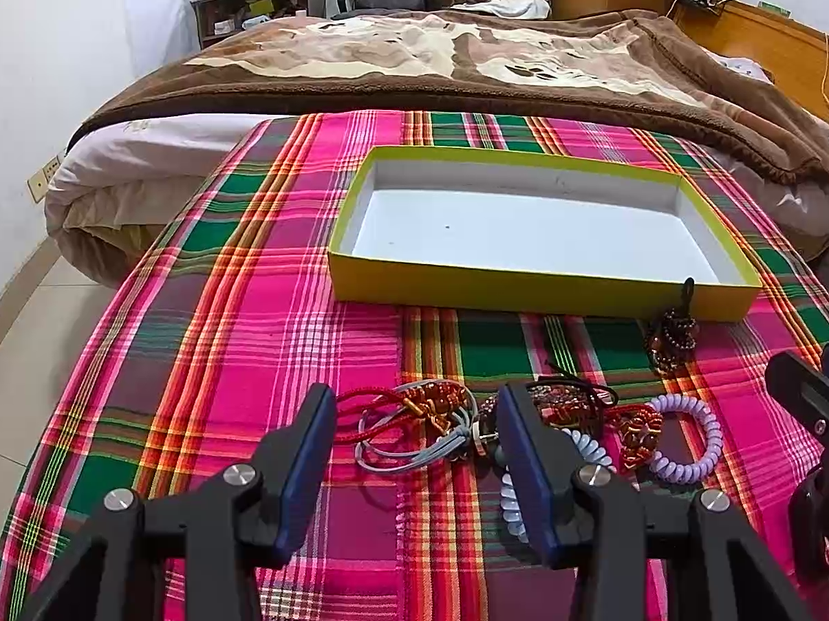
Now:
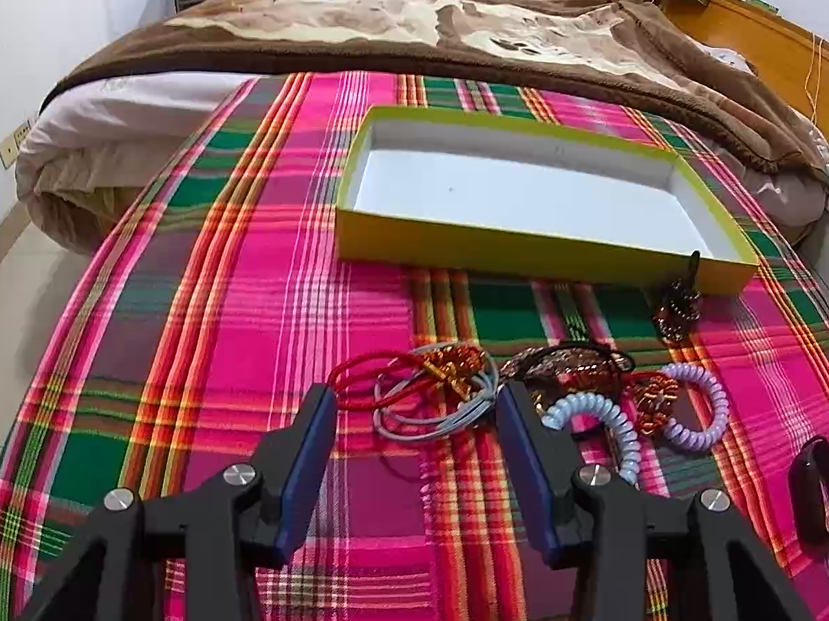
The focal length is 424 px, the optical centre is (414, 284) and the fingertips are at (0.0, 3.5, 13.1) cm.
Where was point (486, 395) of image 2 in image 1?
[462, 431]
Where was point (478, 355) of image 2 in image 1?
[458, 392]
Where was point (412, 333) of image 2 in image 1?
[399, 370]
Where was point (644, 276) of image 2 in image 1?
[638, 306]
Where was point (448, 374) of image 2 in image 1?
[427, 410]
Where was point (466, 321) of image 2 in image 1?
[452, 358]
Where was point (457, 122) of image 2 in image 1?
[458, 158]
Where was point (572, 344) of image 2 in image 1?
[555, 379]
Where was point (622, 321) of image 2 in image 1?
[613, 353]
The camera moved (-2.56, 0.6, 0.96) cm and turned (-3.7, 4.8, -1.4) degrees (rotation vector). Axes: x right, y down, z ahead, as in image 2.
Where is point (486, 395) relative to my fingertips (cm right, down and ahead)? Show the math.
In image 1: (462, 431)
Lens distortion: small
Without the rotation = (462, 431) rotated by (3.7, -4.8, 1.4) degrees = (422, 401)
Shift in x = 422 - 486 = -64 px
Pixels from centre = 422 - 414 = 8 px
Depth = (focal length · move right - pixels from centre · move ahead) / shift = (424 · (-2.56) - 8 · 0.96) / (-64) = (-1085.44 - 7.68) / (-64) = -1093.12 / (-64) = 17.1 cm
Right of the camera ≈ 3.0 cm
Down from the camera ≈ 4.7 cm
Offset = (right, down, depth) - fingertips = (3.0, 4.7, 17.1) - (0.0, 3.5, 13.1) = (3.0, 1.2, 4.0) cm
Between the fingers? no
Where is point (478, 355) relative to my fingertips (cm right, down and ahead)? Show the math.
In image 1: (458, 392)
Lens distortion: small
Without the rotation = (458, 392) rotated by (3.7, -4.8, 1.4) degrees = (420, 363)
Shift in x = 420 - 478 = -58 px
Pixels from centre = 420 - 414 = 6 px
Depth = (focal length · move right - pixels from centre · move ahead) / shift = (424 · (-2.56) - 6 · 0.96) / (-58) = (-1085.44 - 5.76) / (-58) = -1091.2 / (-58) = 18.8 cm
Right of the camera = (x - centre x) · depth / focal length = (478 - 414) · 18.8 / 424 = 2.8 cm
Down from the camera = (y - centre y) · depth / focal length = (355 - 284) · 18.8 / 424 = 3.1 cm
Offset = (right, down, depth) - fingertips = (2.8, 3.1, 18.8) - (0.0, 3.5, 13.1) = (2.8, -0.4, 5.7) cm
Between the fingers? no
